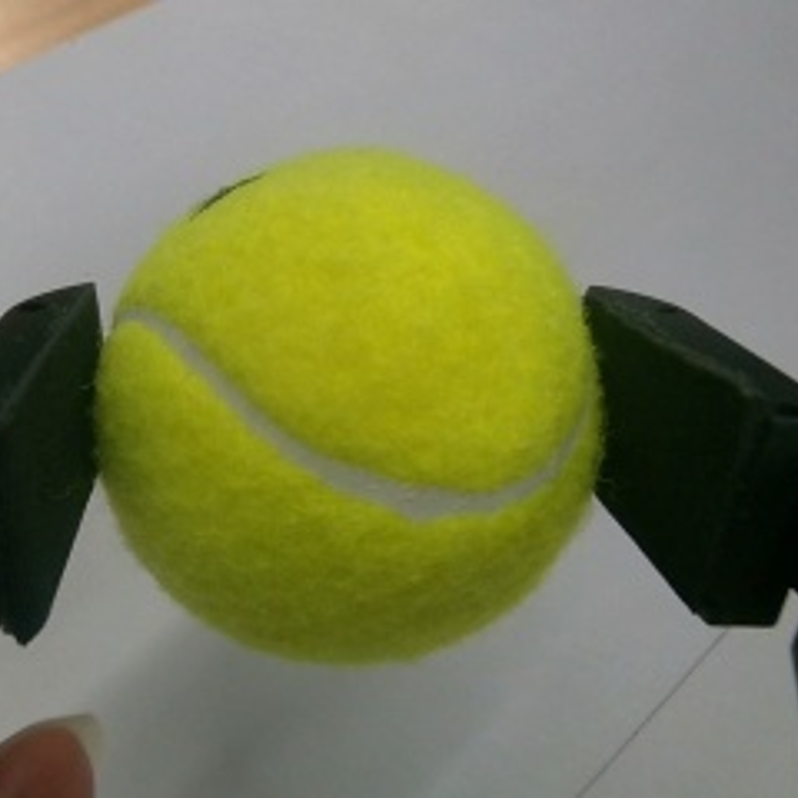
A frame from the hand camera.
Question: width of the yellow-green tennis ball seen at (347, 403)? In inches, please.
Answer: around 2.6 inches

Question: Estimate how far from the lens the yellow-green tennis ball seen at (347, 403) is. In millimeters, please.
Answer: around 83 millimeters

